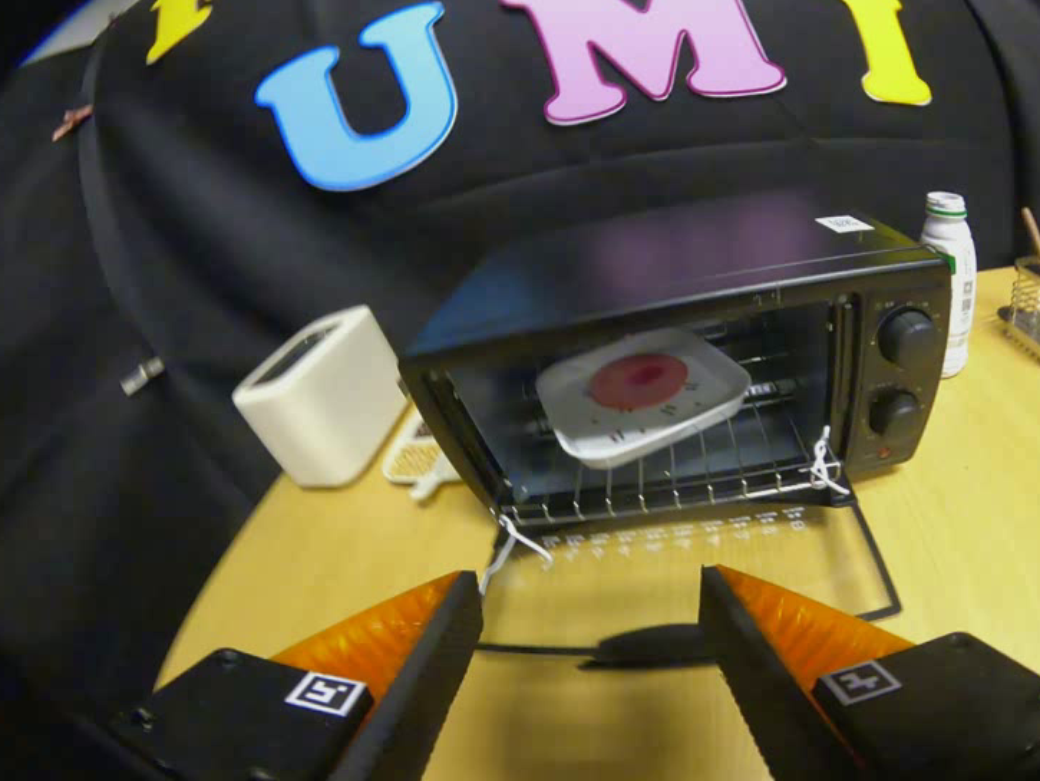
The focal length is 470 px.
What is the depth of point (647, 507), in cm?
30.3
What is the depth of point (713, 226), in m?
0.333
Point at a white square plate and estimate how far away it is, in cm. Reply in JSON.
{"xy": [594, 429], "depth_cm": 32.7}
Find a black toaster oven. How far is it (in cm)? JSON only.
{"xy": [752, 282], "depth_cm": 22.5}
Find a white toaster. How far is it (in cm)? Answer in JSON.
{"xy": [322, 396], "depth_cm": 44.3}
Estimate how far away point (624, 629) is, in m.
0.266
